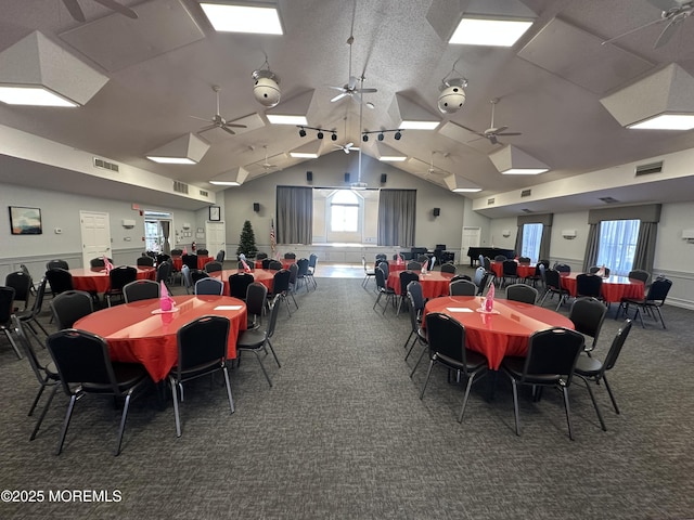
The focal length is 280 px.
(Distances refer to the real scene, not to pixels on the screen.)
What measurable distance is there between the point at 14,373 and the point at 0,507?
2221 millimetres

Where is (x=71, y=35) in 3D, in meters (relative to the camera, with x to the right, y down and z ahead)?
(-3.45, -2.81, 3.49)

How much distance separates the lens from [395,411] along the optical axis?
268 cm

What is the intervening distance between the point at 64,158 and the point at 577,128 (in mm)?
10581

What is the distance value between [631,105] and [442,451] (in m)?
5.31

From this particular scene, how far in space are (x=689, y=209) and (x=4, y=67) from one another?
40.7 feet

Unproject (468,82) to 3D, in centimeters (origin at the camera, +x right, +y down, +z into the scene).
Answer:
(218, -317, 501)

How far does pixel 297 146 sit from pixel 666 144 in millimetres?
9610

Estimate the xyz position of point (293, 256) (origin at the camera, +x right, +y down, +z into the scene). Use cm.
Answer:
(-176, -12, 918)

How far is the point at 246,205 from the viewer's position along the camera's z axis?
1368 cm

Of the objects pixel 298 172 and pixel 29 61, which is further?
pixel 298 172

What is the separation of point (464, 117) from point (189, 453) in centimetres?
734

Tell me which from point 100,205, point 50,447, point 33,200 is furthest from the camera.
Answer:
point 100,205

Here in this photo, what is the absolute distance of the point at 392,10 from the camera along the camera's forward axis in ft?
13.4

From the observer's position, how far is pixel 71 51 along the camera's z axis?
145 inches

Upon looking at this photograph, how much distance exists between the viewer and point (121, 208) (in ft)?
30.2

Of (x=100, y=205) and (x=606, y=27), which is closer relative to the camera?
(x=606, y=27)

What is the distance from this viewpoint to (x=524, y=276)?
27.1 ft

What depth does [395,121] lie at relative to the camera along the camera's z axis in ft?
21.6

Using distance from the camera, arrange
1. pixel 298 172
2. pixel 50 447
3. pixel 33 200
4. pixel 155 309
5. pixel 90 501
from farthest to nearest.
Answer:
pixel 298 172
pixel 33 200
pixel 155 309
pixel 50 447
pixel 90 501

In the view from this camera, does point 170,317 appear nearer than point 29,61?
Yes

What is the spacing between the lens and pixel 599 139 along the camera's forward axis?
227 inches

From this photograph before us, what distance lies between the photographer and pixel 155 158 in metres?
6.50
